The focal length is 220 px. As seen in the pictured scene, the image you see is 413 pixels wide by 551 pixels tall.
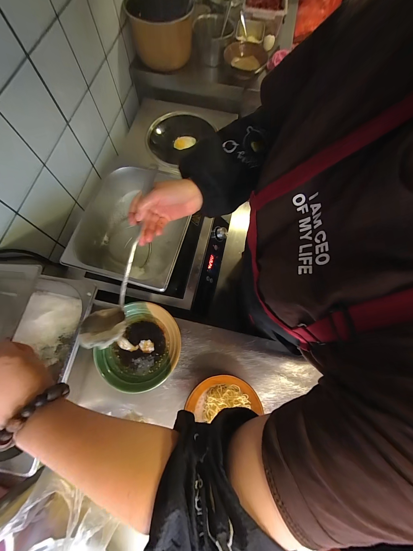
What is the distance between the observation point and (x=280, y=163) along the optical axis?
9.96 inches

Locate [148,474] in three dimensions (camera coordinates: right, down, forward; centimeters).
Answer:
(-5.2, 17.8, 19.7)

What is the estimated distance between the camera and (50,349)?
53.2 centimetres

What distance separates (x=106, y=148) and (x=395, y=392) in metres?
1.04

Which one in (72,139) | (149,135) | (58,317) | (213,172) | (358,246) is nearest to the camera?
(358,246)

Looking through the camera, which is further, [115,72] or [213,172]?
[115,72]

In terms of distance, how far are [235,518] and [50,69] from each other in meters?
1.13

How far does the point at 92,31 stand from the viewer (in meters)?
0.68

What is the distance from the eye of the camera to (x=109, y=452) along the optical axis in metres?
0.21

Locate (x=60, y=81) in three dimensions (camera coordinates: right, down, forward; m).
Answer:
(-0.508, -0.674, 0.765)

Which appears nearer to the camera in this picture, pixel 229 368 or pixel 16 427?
pixel 16 427

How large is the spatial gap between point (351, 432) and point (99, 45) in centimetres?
110.5

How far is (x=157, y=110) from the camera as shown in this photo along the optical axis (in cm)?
89.7

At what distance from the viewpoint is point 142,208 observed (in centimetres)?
34.0

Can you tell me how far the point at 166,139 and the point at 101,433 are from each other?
3.209 ft

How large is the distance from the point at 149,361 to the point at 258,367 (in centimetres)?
25.6

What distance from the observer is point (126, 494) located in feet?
0.62

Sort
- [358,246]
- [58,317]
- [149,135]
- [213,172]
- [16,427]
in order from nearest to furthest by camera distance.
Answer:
1. [358,246]
2. [16,427]
3. [213,172]
4. [58,317]
5. [149,135]

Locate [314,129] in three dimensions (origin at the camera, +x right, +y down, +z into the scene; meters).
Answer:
(0.109, -0.147, 0.221)

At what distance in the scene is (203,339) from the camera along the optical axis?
0.54m

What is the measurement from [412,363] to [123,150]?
3.424 feet

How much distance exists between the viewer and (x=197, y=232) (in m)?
0.62

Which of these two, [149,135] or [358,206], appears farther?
[149,135]
